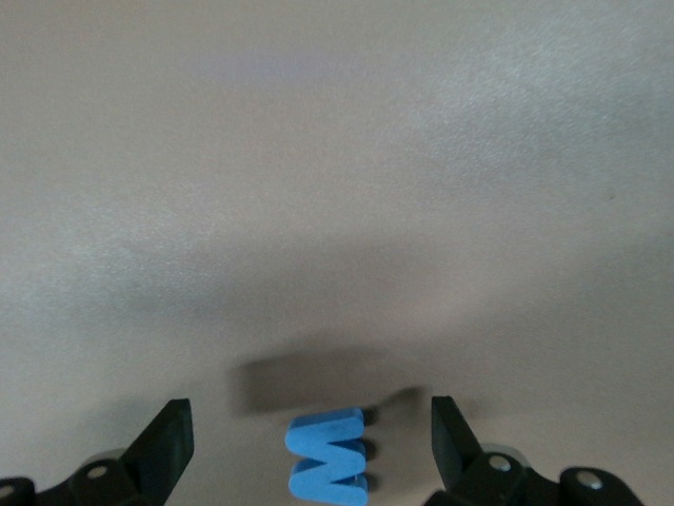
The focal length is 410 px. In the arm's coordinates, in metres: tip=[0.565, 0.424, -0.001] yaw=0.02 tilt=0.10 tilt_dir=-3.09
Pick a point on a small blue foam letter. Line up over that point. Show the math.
Small blue foam letter: pixel (329, 477)
Spot straight below the gripper: (312, 402)
Offset right in the image ≈ 0.007 m
Offset up in the image ≈ -0.028 m
Image right, in the arm's axes = (cos(yaw), sin(yaw)) = (cos(0.02), sin(0.02)) = (1.000, 0.020)
Image up, in the arm's axes = (-sin(yaw), cos(yaw)) = (-0.020, 1.000)
Move = offset right · image right + offset up · image up = 0.007 · (1.000, 0.020) + (-0.028) · (-0.020, 1.000) = (0.008, -0.028) m
Goal = tip + move = (0.565, 0.424) + (0.008, -0.028) = (0.573, 0.396) m
Distance to move = √(0.008² + (-0.028)²) = 0.029 m
Lined up already (within 0.02 m)? 0.029 ≥ 0.02, so no
